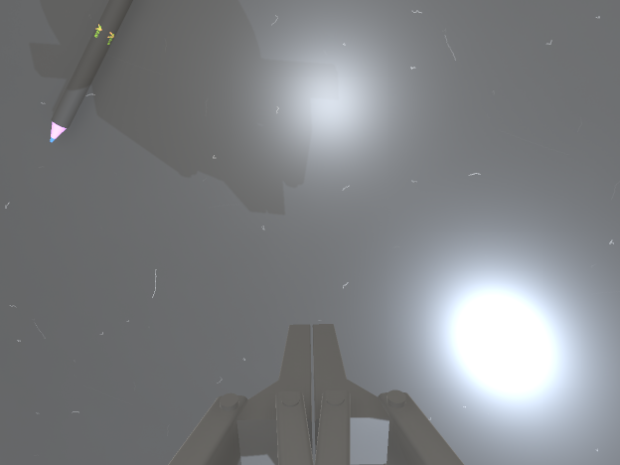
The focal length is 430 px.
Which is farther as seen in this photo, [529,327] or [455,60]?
[529,327]

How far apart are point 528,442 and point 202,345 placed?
170mm

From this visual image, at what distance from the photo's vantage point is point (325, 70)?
182 millimetres

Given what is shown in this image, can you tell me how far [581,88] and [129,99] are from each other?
19.2cm

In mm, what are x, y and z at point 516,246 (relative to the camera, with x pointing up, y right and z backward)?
(-6, 90, -188)

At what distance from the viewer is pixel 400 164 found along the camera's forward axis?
187 millimetres

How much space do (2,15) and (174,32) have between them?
8.3 centimetres

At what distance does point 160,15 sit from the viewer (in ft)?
0.61

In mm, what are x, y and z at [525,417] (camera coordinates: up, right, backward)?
(-90, 104, -208)

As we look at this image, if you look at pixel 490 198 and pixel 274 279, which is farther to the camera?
pixel 274 279

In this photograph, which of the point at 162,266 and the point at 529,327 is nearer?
the point at 529,327

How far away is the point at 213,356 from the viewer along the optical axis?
0.23 metres

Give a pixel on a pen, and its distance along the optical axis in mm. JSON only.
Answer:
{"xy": [89, 63], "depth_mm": 189}

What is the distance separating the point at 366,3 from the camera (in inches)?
6.83

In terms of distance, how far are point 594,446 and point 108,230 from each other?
0.26 metres

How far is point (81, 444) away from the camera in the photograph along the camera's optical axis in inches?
9.96

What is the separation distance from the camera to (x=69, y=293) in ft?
0.75

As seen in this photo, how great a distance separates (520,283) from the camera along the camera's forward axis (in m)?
0.19
